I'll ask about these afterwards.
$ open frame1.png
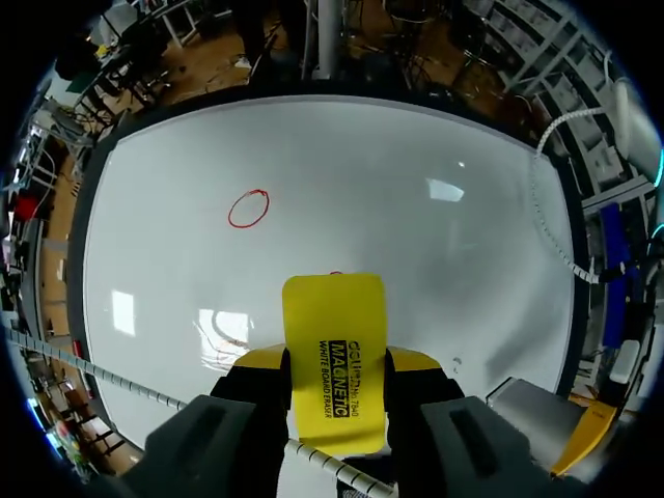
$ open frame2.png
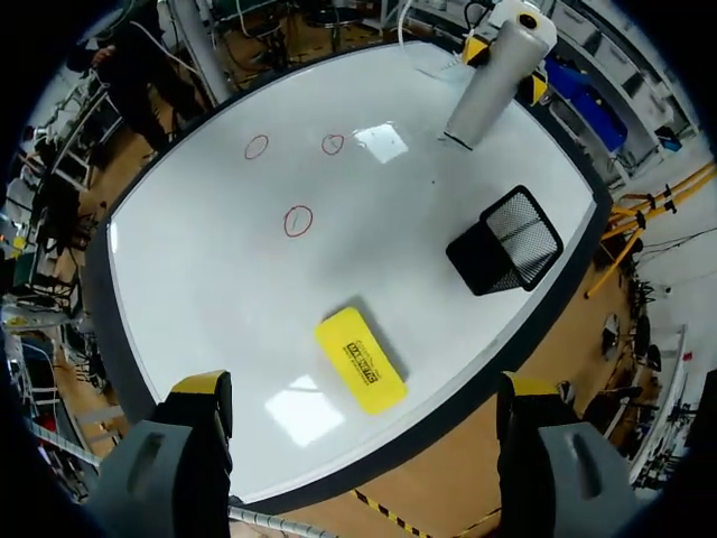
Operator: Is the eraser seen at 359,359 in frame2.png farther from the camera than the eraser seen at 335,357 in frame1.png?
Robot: Yes
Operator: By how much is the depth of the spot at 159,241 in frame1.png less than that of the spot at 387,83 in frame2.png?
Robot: 12.7 centimetres
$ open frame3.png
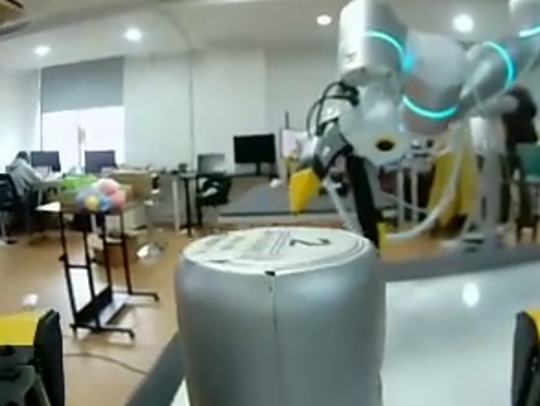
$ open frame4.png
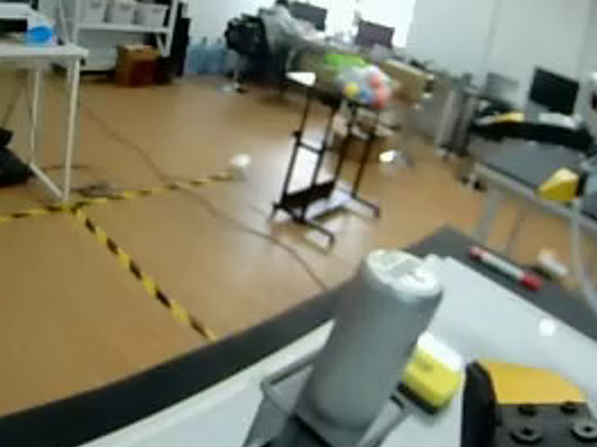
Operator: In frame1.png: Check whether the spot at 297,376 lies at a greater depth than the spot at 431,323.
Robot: No
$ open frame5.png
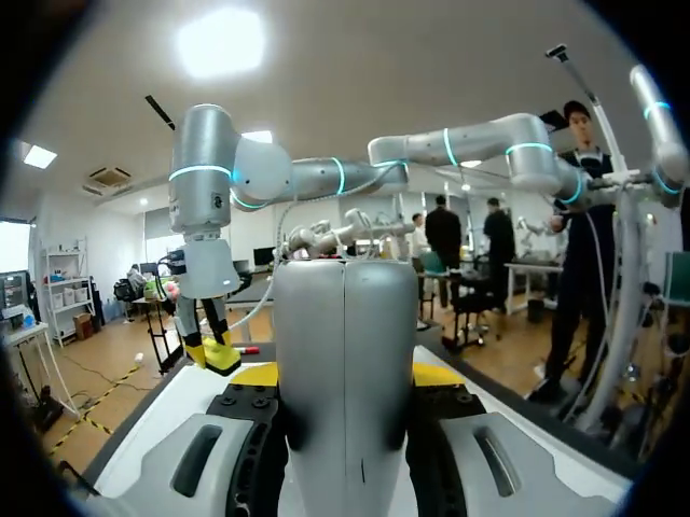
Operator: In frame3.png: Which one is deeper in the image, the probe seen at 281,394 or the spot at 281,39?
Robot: The spot at 281,39
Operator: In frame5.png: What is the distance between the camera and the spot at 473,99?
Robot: Around 176.4 centimetres
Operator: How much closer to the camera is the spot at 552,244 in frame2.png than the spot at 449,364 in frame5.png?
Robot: 24.0 centimetres
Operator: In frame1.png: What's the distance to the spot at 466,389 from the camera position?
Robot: Around 19.1 centimetres
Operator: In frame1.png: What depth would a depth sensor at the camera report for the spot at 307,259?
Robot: Around 20.4 centimetres
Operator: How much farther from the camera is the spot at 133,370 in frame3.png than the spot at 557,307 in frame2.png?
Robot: 146.0 centimetres
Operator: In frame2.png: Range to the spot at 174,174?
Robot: Around 28.3 centimetres
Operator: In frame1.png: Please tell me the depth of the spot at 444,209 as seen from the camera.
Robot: Around 21.7 centimetres
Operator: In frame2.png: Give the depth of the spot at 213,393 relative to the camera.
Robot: Around 6.5 centimetres
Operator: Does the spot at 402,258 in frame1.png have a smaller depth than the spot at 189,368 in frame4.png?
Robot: Yes
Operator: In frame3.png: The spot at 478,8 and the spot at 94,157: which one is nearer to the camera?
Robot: The spot at 478,8
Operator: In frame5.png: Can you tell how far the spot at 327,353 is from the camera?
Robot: Around 6.7 centimetres
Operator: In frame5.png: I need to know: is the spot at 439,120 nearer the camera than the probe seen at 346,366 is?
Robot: No
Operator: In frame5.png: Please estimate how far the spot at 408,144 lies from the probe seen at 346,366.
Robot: Around 59.5 centimetres
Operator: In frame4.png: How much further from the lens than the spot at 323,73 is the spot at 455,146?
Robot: Around 264.9 centimetres
